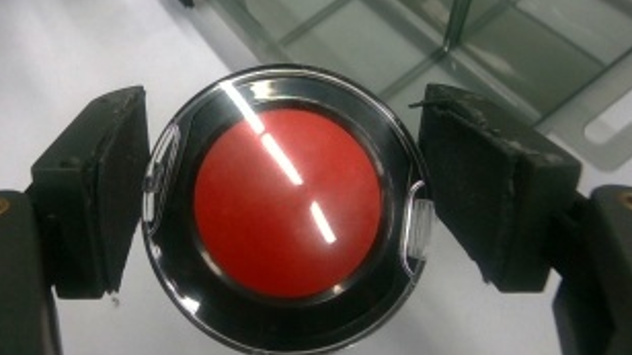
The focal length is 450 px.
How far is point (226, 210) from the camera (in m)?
0.085
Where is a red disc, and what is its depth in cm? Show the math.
Position in the image: (286, 183)
Endpoints: (288, 109), (288, 296)
Apparent size = 296 - 109 = 187 px
Real size ≈ 3.5 cm
Distance from the camera = focal length × real size / apparent size = 450 × 3.5 / 187 = 8.4 cm
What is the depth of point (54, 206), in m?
0.067
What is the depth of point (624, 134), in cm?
11.9
